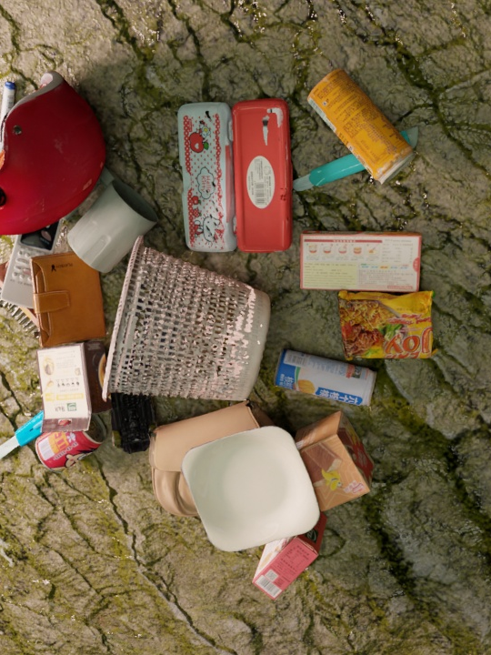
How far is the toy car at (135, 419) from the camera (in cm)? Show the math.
Endpoints: (132, 394), (132, 453)
True size ≈ 8.7 cm
Size in pixels = 453 - 394 = 59 px
Focal length ≈ 830 px
Distance = focal length * true size / size in pixels = 830 * 8.7 / 59 = 122.4 cm
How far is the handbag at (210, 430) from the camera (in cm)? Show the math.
Endpoints: (247, 401), (162, 507)
True size ≈ 19.7 cm
Size in pixels = sqrt((247 - 162)^2 + (507 - 401)^2) = 136 px
Distance = focal length * true size / size in pixels = 830 * 19.7 / 136 = 120.2 cm
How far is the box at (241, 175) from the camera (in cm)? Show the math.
Endpoints: (250, 99), (249, 252)
True size ≈ 20.4 cm
Size in pixels = sqrt((250 - 249)^2 + (252 - 99)^2) = 153 px
Distance = focal length * true size / size in pixels = 830 * 20.4 / 153 = 110.7 cm
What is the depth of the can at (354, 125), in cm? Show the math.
Endpoints: (320, 80), (398, 170)
True size ≈ 14.8 cm
Size in pixels = sqrt((398 - 320)^2 + (170 - 80)^2) = 119 px
Distance = focal length * true size / size in pixels = 830 * 14.8 / 119 = 103.2 cm
